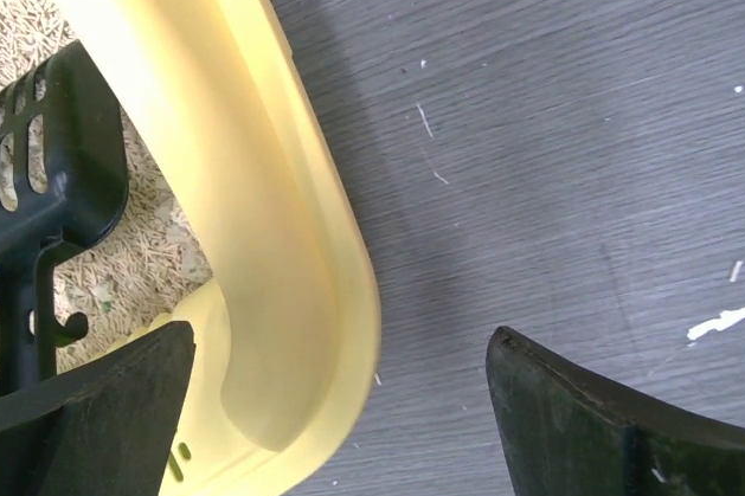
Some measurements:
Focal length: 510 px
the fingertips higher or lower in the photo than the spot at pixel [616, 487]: higher
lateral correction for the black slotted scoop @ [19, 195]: left
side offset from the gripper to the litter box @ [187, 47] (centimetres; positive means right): -3.9
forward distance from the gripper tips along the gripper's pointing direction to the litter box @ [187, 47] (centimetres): 5.1
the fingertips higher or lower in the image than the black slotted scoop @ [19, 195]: lower
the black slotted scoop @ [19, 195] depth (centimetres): 19.1
